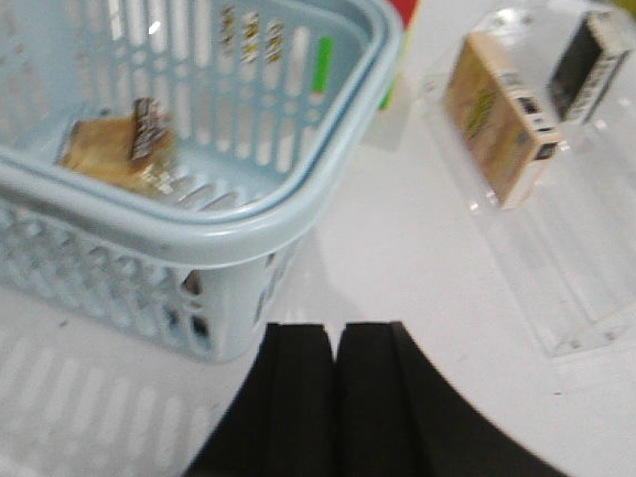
Would the spot at pixel (375, 133) be farther from the viewpoint than the spot at pixel (311, 249)?
A) Yes B) No

A

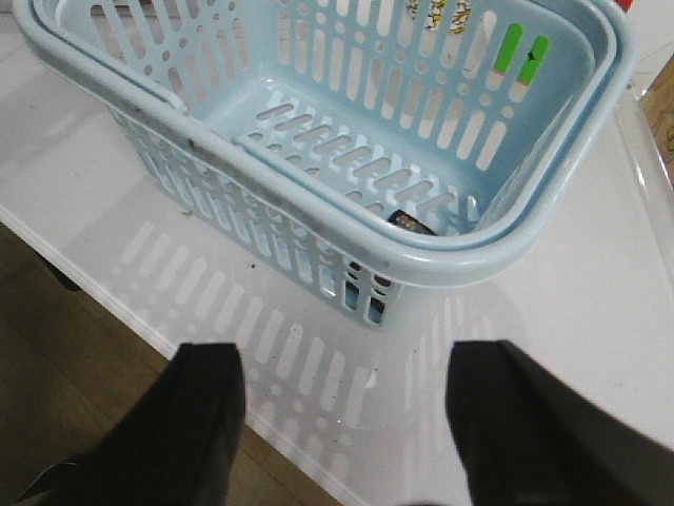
Would the spot at pixel (233, 351) be farther from the viewpoint than the spot at pixel (594, 66)?
A) No B) Yes

A

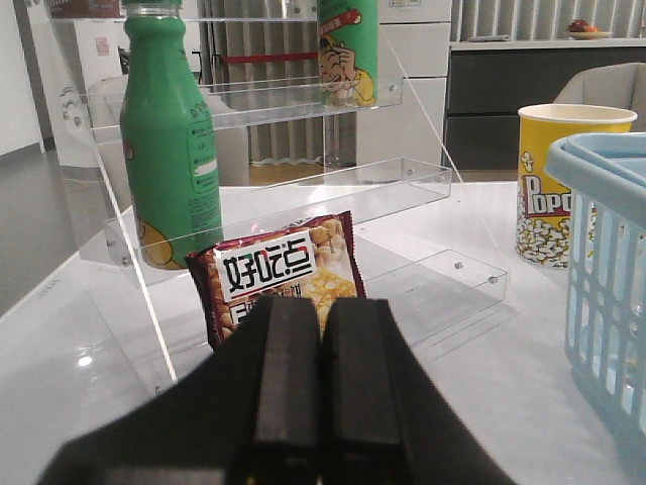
Would the spot at pixel (76, 426) be farther from the viewpoint than the spot at pixel (555, 322)?
A) No B) Yes

A

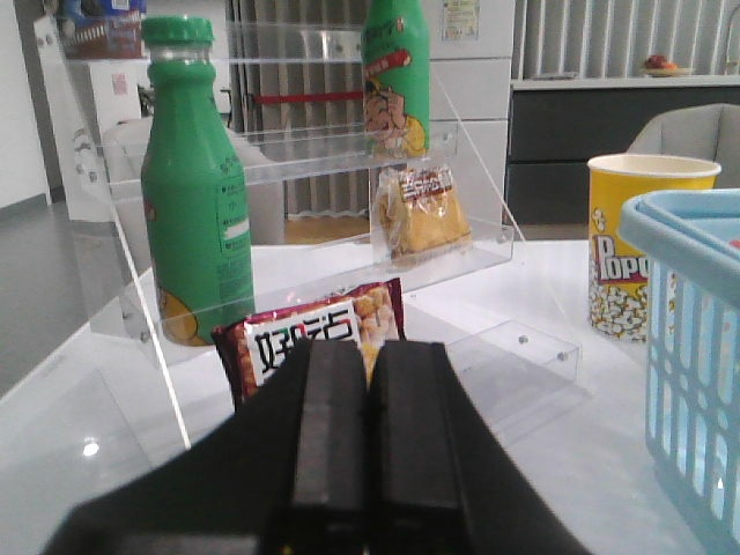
Would the spot at pixel (424, 228) be farther from the viewpoint than the spot at pixel (701, 361)?
A) No B) Yes

B

